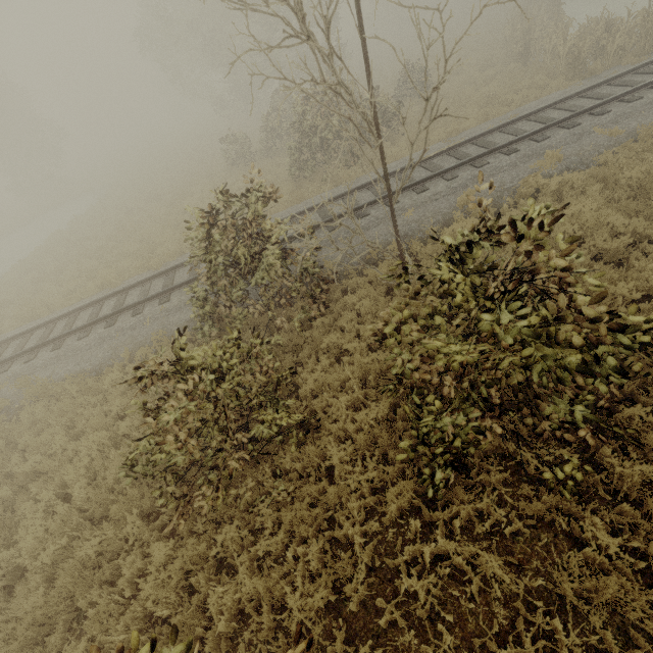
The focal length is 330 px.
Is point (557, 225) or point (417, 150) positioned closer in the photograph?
point (557, 225)

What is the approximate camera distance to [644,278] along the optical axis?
6.26m

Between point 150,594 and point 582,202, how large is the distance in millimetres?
12098

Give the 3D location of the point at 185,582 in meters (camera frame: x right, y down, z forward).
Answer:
(-2.19, 3.96, 5.06)

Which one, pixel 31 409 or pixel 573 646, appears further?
pixel 31 409

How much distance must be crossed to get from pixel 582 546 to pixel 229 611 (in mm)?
4845

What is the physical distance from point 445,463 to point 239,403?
3.11m

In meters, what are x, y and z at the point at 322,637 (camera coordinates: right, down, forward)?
(-0.05, 4.11, 4.32)

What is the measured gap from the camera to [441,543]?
4387 millimetres

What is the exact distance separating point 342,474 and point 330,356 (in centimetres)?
289

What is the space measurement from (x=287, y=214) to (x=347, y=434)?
9776 millimetres

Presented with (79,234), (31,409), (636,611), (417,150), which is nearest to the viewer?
(636,611)

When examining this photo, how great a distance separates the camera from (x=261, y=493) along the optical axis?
5781 mm

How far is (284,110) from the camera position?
19688mm

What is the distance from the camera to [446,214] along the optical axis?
956cm

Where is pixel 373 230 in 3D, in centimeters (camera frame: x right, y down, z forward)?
(147, -300, 1015)

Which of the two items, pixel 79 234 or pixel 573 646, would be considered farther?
pixel 79 234

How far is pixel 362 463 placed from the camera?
576 cm

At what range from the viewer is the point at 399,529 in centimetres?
491

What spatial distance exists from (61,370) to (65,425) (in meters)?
2.32

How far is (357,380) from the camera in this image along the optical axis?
678 centimetres

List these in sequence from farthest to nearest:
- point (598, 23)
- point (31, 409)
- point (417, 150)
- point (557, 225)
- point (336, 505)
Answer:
1. point (598, 23)
2. point (417, 150)
3. point (31, 409)
4. point (557, 225)
5. point (336, 505)

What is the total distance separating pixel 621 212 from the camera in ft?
24.7
